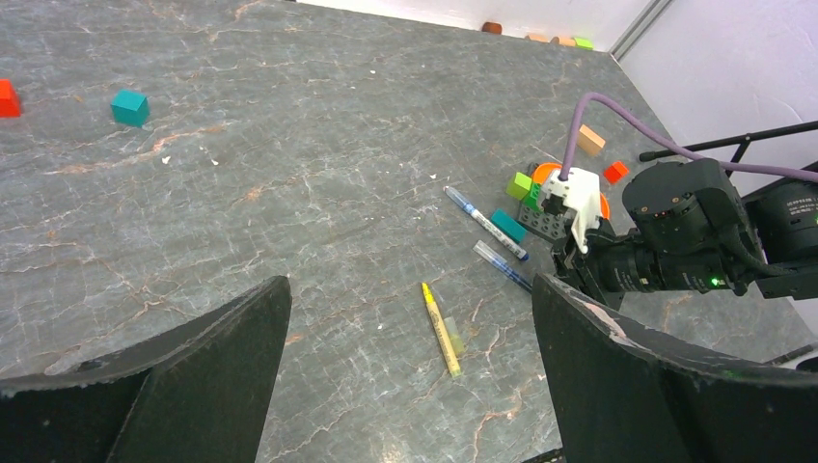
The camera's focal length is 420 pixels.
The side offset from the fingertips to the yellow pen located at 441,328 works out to 3.0 cm to the right.
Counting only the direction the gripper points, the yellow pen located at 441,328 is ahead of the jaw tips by 12.1 cm.
